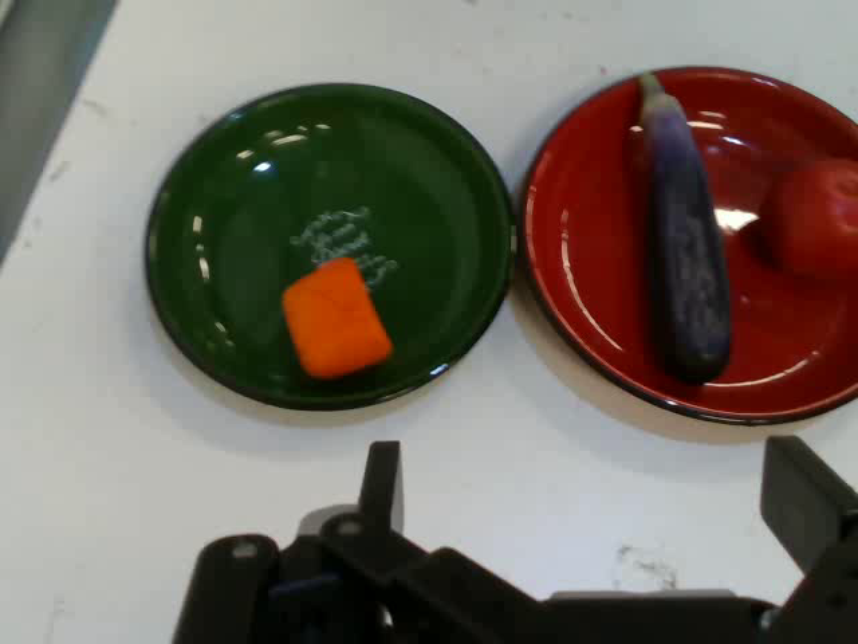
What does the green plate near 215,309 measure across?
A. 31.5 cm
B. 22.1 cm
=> B. 22.1 cm
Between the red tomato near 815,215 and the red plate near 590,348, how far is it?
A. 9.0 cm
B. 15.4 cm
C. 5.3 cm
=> B. 15.4 cm
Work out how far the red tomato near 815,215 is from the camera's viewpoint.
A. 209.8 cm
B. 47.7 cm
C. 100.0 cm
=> B. 47.7 cm
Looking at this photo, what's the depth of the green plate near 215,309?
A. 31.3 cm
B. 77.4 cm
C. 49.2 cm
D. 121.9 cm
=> C. 49.2 cm
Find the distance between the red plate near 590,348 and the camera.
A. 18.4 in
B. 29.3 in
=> A. 18.4 in
